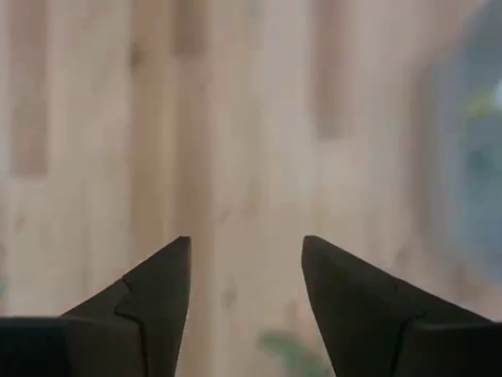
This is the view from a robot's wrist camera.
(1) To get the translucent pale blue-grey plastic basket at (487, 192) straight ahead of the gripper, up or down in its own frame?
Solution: In the gripper frame, pointing straight at the translucent pale blue-grey plastic basket at (487, 192) requires the gripper to move down.
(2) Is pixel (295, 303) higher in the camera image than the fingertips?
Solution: No.
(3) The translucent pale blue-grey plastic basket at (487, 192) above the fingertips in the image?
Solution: Yes.
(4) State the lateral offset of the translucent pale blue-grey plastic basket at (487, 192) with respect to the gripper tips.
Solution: To be in line with the translucent pale blue-grey plastic basket at (487, 192), the fingertips should slide 22.8 centimetres to the right.
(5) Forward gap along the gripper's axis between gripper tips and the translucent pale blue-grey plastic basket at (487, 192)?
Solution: To be level with the translucent pale blue-grey plastic basket at (487, 192), the gripper must still advance 18.0 centimetres.
